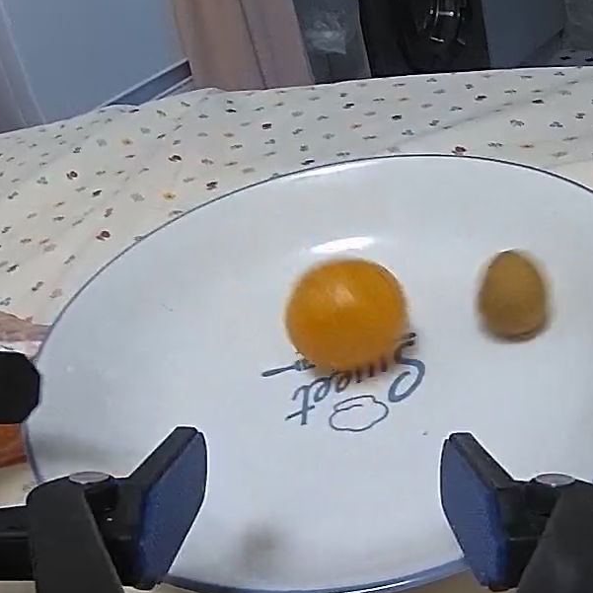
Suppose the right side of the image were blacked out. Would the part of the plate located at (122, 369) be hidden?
no
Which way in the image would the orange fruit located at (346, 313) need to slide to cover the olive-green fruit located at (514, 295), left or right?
right
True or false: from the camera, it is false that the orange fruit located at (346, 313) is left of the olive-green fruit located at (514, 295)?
false
